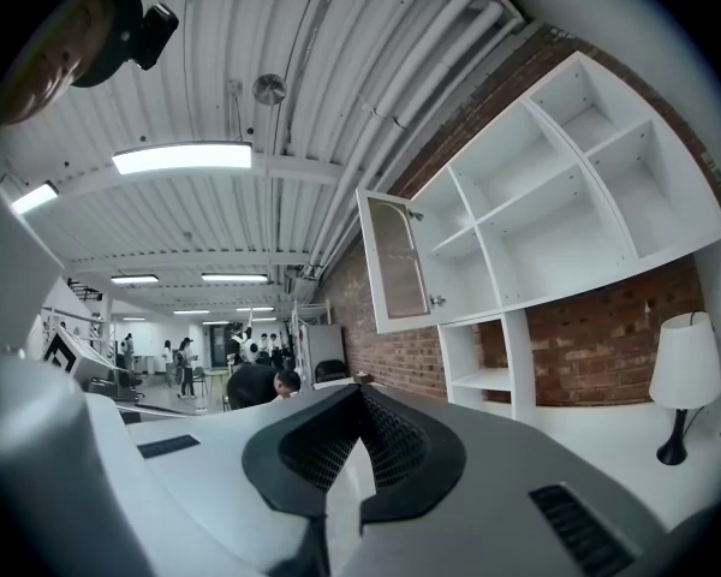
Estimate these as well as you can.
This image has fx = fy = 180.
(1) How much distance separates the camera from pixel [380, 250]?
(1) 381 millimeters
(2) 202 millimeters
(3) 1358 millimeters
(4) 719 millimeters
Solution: (4) 719 millimeters
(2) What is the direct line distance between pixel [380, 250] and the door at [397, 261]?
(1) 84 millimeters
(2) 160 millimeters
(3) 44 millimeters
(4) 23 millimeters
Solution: (1) 84 millimeters
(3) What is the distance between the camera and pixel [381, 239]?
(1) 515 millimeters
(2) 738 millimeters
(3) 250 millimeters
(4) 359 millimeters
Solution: (2) 738 millimeters
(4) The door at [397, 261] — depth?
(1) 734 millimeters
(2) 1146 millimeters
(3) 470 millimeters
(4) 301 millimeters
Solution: (1) 734 millimeters
